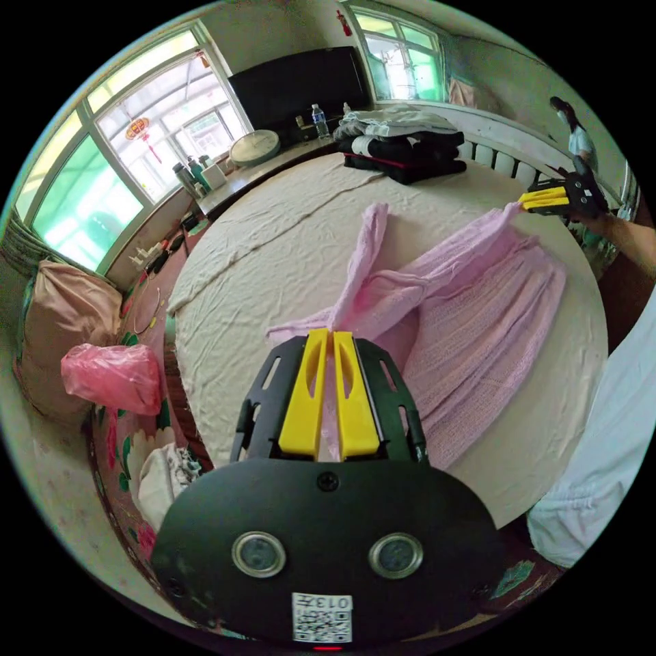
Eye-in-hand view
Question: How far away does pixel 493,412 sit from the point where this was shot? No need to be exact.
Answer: 0.17 m.

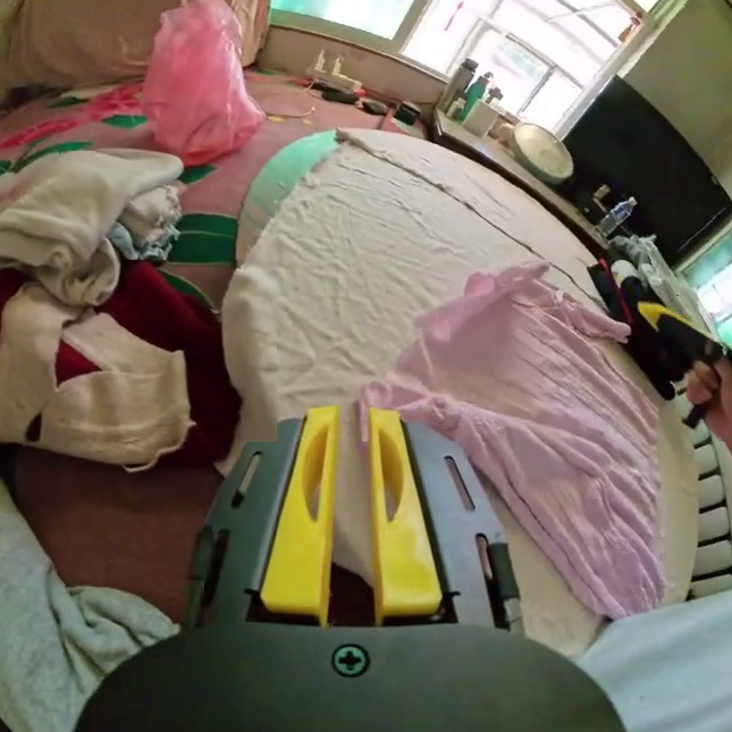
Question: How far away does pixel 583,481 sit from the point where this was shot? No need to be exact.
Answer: 0.31 m.

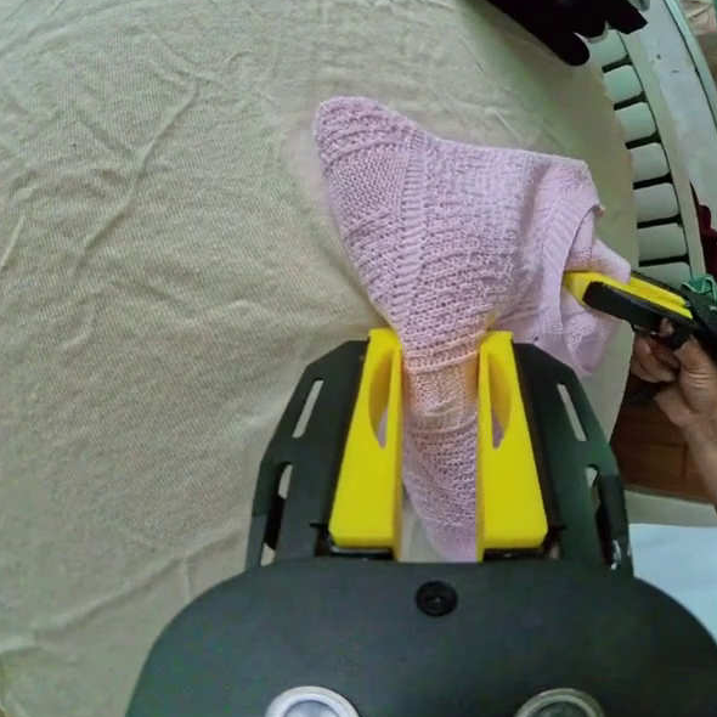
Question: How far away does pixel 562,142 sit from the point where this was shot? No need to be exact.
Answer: 0.31 m.

